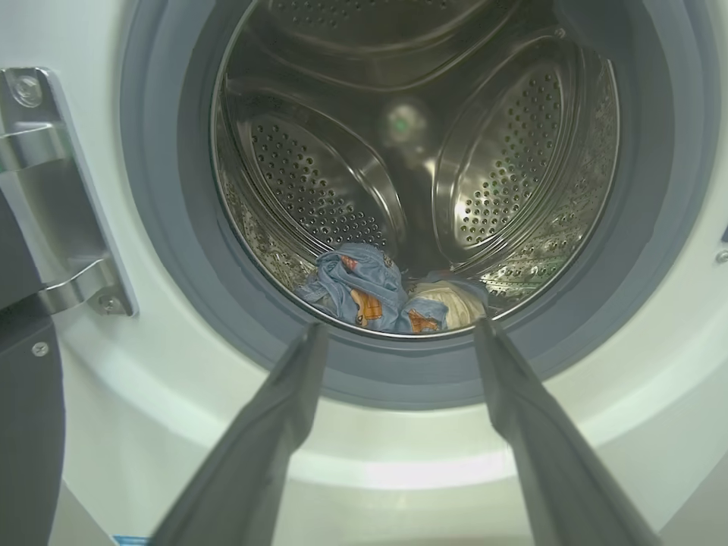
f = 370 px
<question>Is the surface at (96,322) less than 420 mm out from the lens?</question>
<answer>yes</answer>
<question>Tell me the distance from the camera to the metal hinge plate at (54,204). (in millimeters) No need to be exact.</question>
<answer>214 mm</answer>
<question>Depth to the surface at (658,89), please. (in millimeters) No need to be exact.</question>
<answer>181 mm</answer>
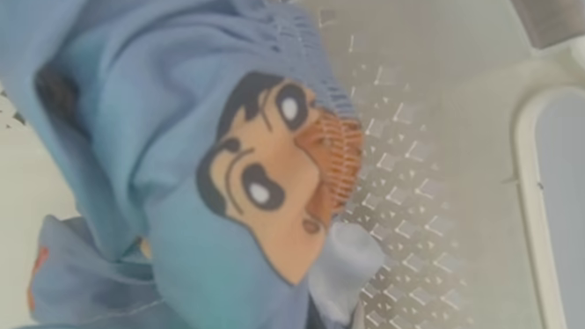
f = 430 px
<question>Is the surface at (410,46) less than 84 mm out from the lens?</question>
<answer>no</answer>
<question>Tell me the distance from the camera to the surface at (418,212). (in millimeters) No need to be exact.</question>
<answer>162 mm</answer>
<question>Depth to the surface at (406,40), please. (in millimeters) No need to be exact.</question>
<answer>135 mm</answer>
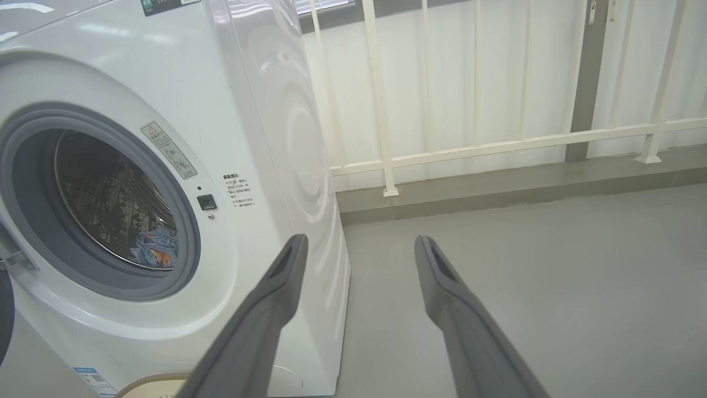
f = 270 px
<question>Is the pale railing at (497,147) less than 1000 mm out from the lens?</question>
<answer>no</answer>
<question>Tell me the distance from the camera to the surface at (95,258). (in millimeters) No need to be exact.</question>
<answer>526 mm</answer>
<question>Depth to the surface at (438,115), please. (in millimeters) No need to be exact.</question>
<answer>1271 mm</answer>
